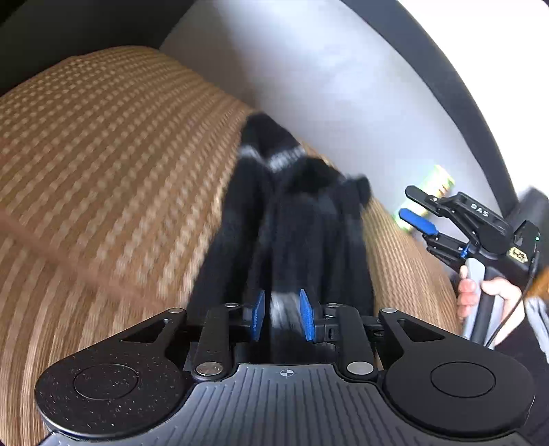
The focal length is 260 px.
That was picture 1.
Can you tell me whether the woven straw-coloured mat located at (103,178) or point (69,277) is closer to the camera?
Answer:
point (69,277)
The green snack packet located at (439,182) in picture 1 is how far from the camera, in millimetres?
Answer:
about 595 mm
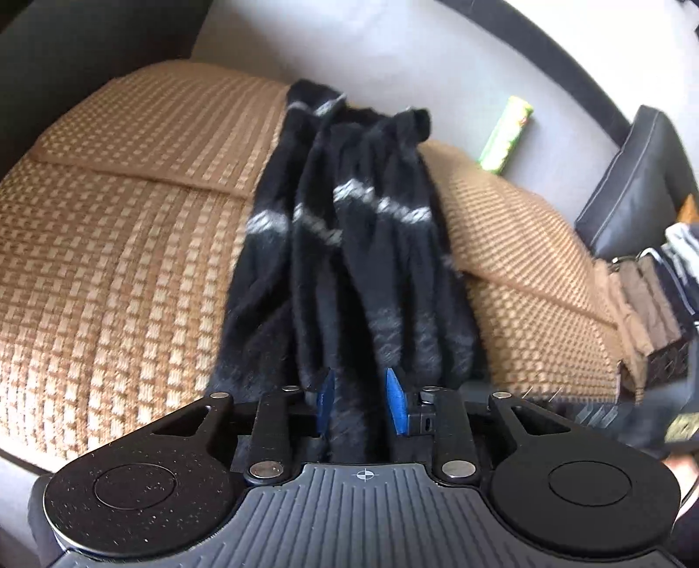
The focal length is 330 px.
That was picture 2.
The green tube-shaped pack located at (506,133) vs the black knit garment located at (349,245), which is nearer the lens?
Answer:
the black knit garment
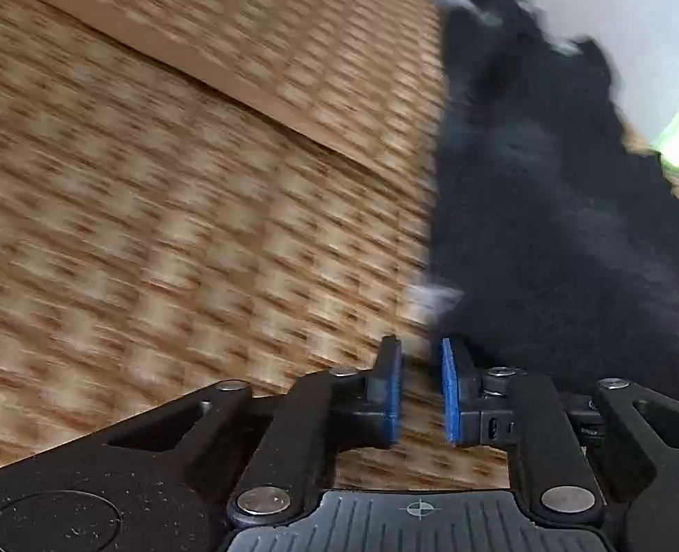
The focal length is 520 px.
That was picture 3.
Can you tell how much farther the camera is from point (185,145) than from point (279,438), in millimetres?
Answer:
about 85 mm
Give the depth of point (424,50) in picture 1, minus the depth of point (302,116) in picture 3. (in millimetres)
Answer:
209 mm
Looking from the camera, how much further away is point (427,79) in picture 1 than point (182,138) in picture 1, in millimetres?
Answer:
about 187 mm
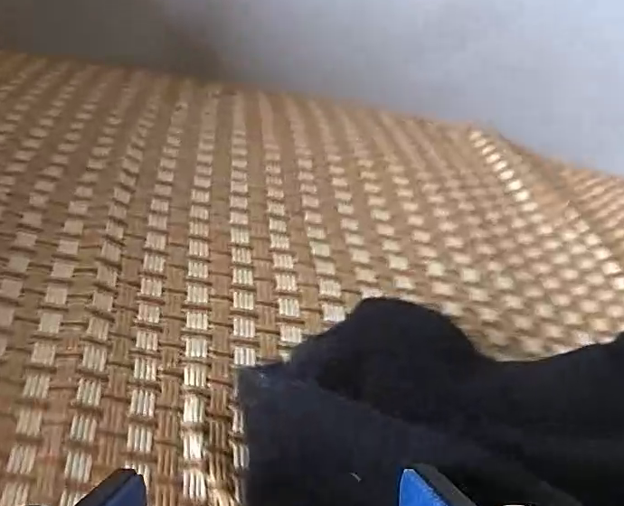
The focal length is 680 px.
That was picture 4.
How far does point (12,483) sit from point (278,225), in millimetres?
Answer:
about 180 mm
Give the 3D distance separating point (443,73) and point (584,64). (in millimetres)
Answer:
about 120 mm
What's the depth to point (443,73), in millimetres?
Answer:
about 488 mm
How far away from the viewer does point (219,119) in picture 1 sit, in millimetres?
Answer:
about 360 mm
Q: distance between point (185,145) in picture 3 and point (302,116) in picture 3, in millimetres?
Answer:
about 58 mm
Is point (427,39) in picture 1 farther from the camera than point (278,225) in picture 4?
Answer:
yes
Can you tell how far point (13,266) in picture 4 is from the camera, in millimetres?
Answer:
about 246 mm
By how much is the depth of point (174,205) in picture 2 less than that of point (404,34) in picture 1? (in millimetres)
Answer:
146 mm
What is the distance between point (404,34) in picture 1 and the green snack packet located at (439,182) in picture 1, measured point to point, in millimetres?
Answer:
about 403 mm
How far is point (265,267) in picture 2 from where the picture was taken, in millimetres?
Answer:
about 219 mm
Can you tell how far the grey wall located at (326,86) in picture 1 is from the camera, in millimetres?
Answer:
about 480 mm
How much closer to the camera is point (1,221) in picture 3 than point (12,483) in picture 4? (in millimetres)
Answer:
57 mm
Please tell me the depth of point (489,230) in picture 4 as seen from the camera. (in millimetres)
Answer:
about 371 mm
